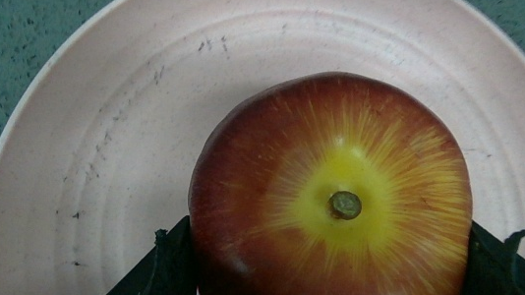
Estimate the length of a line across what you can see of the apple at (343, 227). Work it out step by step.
True span ≈ 6.3 cm
Edge pixels: (191, 227), (469, 227)
Apparent span = 469 − 191 = 278 px
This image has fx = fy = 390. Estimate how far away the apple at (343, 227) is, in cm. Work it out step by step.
Depth = focal length × true span / apparent span = 390 × 6.3 / 278 = 8.8 cm
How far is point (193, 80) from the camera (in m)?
0.16
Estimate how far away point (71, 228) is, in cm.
14.5
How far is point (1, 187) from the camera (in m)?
0.13
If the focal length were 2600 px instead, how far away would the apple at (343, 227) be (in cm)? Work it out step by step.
Depth = focal length × true span / apparent span = 2600 × 6.3 / 278 = 58.9 cm
